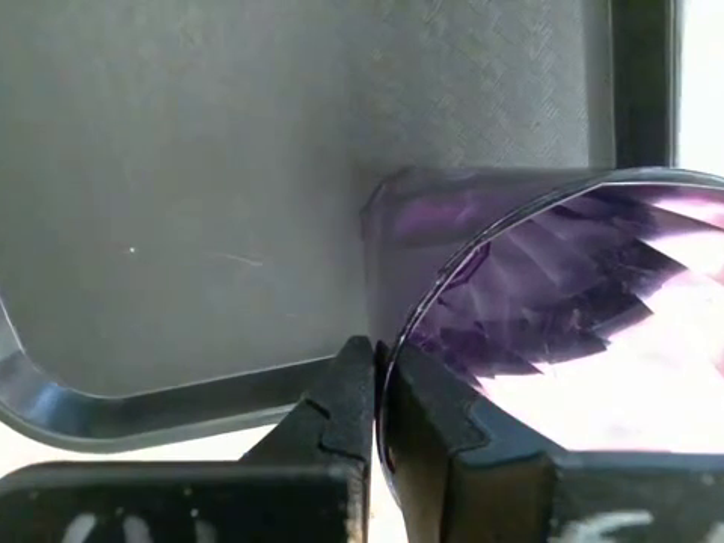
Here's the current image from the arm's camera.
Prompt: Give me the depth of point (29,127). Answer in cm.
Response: 21.4 centimeters

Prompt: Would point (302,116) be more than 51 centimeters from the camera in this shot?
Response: no

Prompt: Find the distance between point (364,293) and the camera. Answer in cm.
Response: 25.5 centimeters

